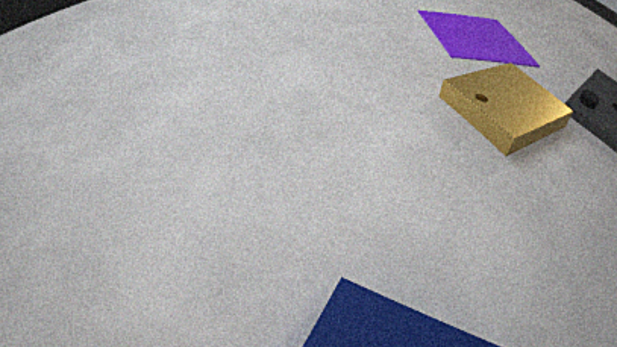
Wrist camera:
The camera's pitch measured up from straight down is 44 deg.
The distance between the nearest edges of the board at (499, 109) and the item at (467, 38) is 26 millimetres.
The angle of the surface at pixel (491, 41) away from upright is 90 deg.
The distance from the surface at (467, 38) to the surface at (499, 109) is 144 millimetres.
